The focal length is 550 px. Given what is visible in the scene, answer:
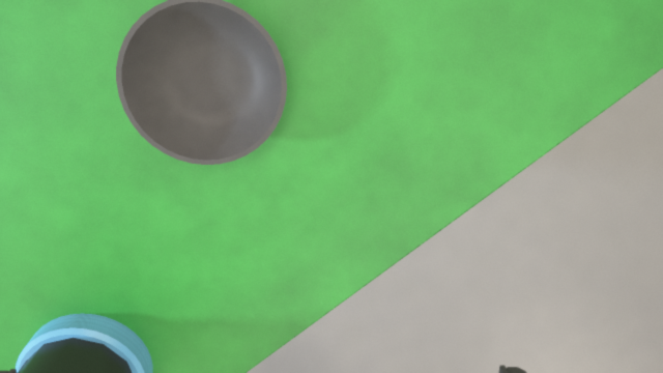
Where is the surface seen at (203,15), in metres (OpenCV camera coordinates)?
(-0.071, -0.096, 0.306)

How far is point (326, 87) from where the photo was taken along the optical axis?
337mm

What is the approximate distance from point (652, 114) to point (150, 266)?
4.072 ft

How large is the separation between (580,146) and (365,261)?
105.6cm

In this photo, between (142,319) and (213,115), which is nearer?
(213,115)

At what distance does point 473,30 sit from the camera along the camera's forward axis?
1.080ft

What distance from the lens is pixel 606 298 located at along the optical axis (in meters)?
1.422

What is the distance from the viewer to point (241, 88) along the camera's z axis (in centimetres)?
33.1

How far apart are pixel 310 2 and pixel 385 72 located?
61 mm

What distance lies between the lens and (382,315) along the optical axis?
4.624 feet

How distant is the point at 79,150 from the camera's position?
0.344 metres

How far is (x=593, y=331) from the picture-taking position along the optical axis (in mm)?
1457

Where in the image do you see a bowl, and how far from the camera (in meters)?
(201, 81), 0.328 meters

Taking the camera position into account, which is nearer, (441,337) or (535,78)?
(535,78)

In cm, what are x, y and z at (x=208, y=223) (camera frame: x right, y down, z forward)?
(-8.2, 2.5, 36.6)

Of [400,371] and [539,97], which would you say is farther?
[400,371]

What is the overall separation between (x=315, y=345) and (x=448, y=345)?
0.351 meters

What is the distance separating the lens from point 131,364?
379mm
